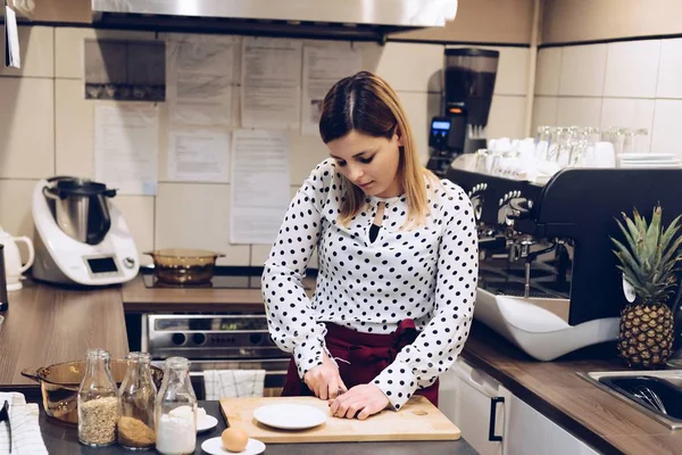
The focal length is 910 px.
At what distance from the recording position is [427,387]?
1969mm

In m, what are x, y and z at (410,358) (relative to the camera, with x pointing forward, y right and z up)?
(1.81, 0.14, -0.26)

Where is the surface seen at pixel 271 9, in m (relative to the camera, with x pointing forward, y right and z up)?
(2.52, -0.19, 0.60)

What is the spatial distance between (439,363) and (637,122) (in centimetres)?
115

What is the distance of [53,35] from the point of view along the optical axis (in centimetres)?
299

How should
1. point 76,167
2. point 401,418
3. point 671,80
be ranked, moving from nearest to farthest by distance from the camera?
point 401,418, point 671,80, point 76,167

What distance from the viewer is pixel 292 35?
10.4 feet

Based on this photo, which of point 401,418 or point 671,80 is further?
point 671,80

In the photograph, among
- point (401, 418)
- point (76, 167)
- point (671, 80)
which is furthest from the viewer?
point (76, 167)

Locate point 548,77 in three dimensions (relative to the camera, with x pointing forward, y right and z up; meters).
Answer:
(3.22, 0.73, 0.53)

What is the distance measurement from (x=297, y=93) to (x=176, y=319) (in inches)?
36.5

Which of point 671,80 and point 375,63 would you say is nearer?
point 671,80

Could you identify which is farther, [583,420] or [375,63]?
[375,63]

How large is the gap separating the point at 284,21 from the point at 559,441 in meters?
1.46

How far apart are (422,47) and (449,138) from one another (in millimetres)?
353

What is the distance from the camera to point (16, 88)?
299 centimetres

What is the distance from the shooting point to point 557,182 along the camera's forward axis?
84.2 inches

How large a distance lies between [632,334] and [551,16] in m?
1.44

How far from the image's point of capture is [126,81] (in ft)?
10.0

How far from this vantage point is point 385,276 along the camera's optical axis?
193 centimetres

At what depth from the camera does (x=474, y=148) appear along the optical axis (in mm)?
3158

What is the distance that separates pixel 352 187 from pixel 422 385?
0.44 metres

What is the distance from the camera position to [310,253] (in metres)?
2.01
